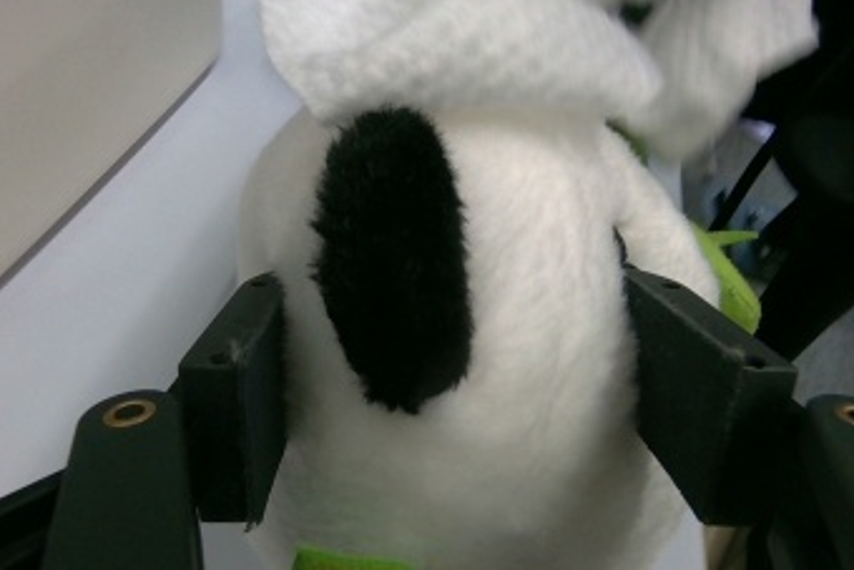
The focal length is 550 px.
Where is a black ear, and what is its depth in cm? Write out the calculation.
Location: (388, 267)
Opposite edges: (314, 268), (467, 255)
Apparent size = sqrt((467 - 314)**2 + (268 - 255)**2) = 154 px
Real size ~ 2.3 cm
Distance from the camera = focal length * real size / apparent size = 550 * 2.3 / 154 = 8.2 cm
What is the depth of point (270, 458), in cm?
8.0
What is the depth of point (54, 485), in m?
0.060
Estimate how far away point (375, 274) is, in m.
0.077
